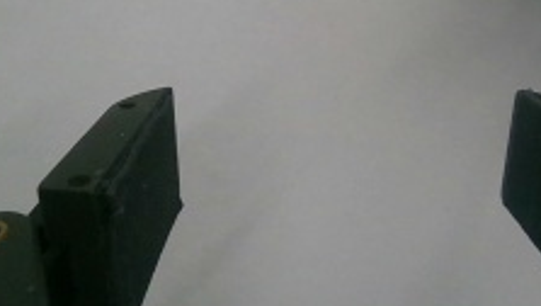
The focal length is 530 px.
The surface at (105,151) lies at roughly 3.1 inches from the camera.
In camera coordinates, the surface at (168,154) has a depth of 4.0 inches.
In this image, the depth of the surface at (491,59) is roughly 9.8 inches.
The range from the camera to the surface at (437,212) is 7.8 inches.
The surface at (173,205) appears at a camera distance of 4.3 inches.
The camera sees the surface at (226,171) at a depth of 7.1 inches.
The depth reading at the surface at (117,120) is 3.5 inches.
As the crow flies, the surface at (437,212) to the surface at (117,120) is 5.6 inches.
